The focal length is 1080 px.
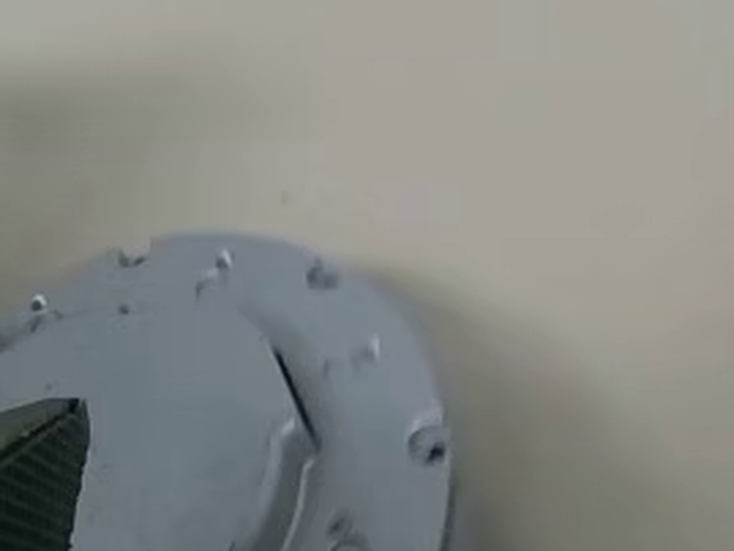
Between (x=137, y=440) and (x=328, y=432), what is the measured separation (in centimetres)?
2.5

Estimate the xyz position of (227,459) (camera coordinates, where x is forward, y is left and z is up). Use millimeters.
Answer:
(133, 17, -23)

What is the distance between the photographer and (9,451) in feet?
0.26

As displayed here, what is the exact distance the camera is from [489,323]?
181 mm

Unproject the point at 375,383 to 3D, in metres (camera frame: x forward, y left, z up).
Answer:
(0.143, -0.001, -0.014)

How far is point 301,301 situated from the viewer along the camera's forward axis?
0.15 m

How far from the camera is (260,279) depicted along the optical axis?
0.523ft

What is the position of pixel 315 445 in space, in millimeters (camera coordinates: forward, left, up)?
(137, 7, -22)

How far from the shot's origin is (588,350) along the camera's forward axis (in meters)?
0.17

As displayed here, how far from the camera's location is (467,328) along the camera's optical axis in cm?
18.1

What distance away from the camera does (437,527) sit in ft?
0.42

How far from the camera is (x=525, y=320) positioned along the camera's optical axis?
7.06 inches

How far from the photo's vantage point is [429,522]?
12.8 centimetres
